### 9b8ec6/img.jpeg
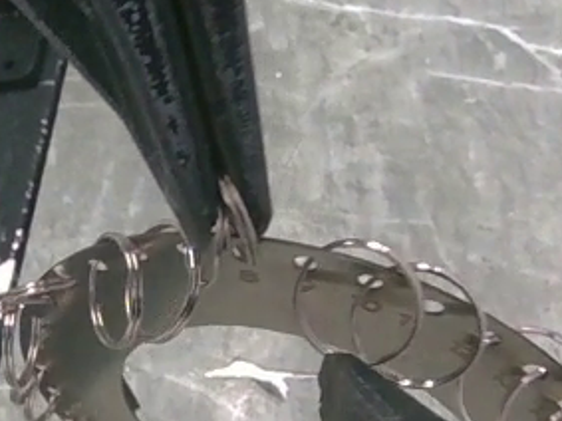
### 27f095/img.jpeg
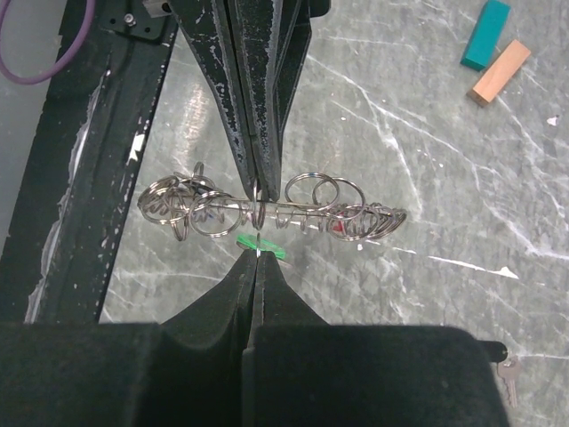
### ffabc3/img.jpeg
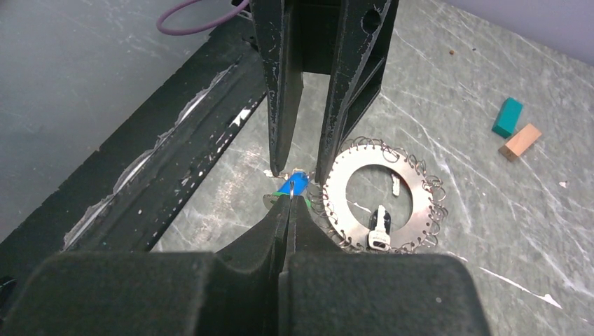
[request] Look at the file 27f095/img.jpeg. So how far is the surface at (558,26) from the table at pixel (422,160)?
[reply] 22 cm
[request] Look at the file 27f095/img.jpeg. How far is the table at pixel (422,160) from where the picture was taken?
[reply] 43 cm
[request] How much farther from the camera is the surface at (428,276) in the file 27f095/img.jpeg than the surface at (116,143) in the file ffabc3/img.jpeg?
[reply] 8 cm
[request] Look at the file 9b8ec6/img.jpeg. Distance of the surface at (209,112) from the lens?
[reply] 13 cm
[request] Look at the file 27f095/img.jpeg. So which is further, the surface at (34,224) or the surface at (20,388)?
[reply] the surface at (34,224)
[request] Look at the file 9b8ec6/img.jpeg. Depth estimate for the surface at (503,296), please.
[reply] 34 cm
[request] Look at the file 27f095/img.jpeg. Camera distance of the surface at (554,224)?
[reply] 43 cm
